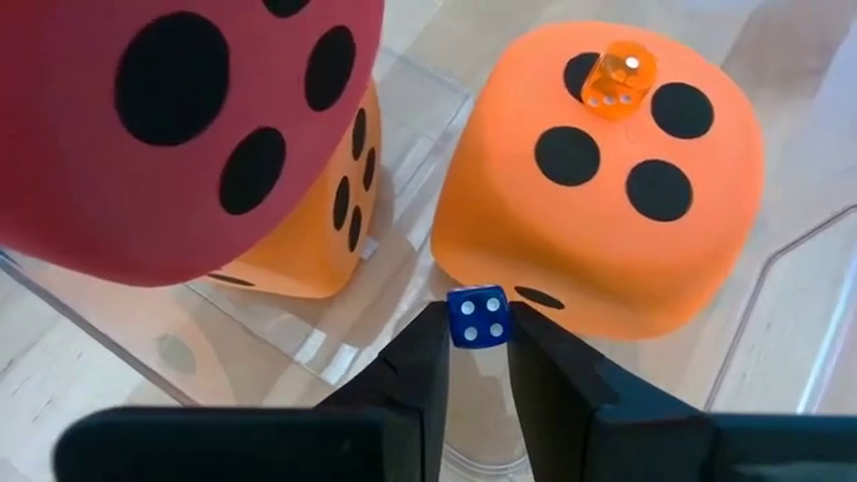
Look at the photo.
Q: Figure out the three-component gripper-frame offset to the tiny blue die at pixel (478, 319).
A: right by 0.001 metres, up by 0.004 metres and back by 0.007 metres
